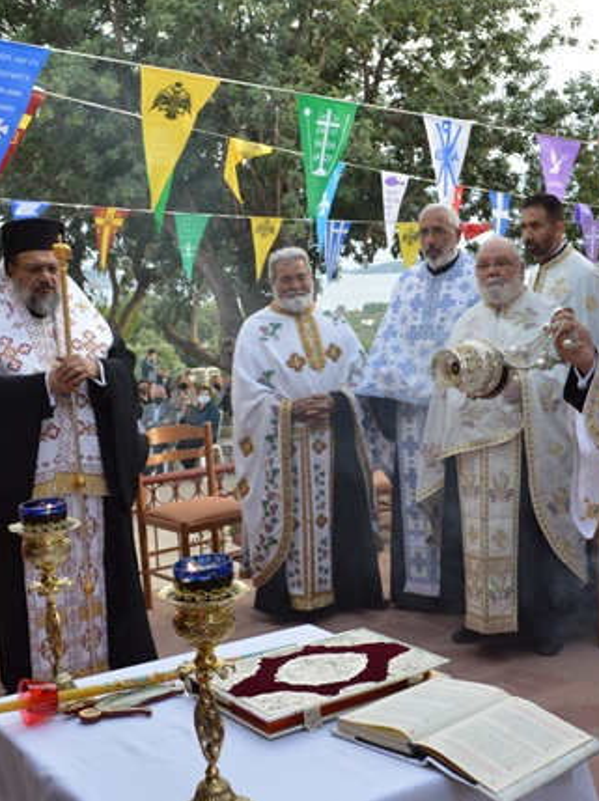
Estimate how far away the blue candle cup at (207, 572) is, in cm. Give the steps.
Edges: (172, 574), (234, 570)
Real size ≈ 10.6 cm
Size in the image = √((234 − 172)² + (574 − 570)²) = 62 px
Focal length ≈ 1110 px
Depth = focal length × real size ÷ size in the image = 1110 × 10.6 ÷ 62 = 189.8 cm
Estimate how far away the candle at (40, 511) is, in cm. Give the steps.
Edges: (19, 513), (68, 509)
Real size ≈ 11.5 cm
Size in the image = √((68 − 19)² + (513 − 509)²) = 49 px
Depth = focal length × real size ÷ size in the image = 1110 × 11.5 ÷ 49 = 260.5 cm
